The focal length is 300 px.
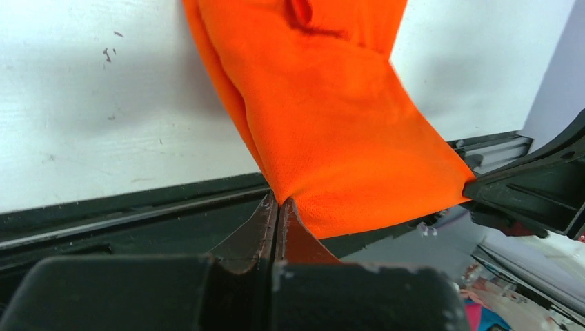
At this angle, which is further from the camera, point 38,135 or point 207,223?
point 207,223

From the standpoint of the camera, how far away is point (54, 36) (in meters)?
0.19

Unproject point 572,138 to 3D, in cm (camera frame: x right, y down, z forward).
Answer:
(22.7, -2.5, 23.7)

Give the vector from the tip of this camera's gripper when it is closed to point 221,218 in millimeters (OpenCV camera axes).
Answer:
(-66, 34, 160)

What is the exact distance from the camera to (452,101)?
1.485 ft

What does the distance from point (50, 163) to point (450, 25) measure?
455 millimetres

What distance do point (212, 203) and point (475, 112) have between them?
46.0 cm

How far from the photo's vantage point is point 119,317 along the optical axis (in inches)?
1.16

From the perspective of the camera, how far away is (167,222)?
0.28 m

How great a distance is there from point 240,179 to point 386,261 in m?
0.35

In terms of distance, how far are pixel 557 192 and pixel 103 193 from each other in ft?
1.24

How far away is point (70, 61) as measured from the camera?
0.20 meters

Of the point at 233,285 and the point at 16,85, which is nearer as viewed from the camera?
the point at 233,285

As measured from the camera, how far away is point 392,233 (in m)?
0.50

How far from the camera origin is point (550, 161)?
24.5 centimetres

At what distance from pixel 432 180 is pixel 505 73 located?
385 mm

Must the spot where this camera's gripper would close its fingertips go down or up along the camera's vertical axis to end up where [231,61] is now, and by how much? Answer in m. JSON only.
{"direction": "up", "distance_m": 0.097}

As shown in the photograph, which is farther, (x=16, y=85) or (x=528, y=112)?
(x=528, y=112)

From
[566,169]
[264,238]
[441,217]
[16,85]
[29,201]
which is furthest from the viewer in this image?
[441,217]

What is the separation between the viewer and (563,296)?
25.92 inches

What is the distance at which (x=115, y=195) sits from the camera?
0.24 metres

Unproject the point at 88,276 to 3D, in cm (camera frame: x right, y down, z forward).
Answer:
(-2.2, 1.2, 3.2)

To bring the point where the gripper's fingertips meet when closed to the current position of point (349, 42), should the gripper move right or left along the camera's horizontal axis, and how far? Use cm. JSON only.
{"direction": "right", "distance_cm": 6.0}

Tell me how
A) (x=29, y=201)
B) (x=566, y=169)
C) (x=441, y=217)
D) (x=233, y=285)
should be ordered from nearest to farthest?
(x=233, y=285) → (x=29, y=201) → (x=566, y=169) → (x=441, y=217)

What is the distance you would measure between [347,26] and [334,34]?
0.01 m

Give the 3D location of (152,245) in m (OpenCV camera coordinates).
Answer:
(-0.131, 0.071, 0.279)

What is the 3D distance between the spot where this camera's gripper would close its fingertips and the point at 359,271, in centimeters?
11.8
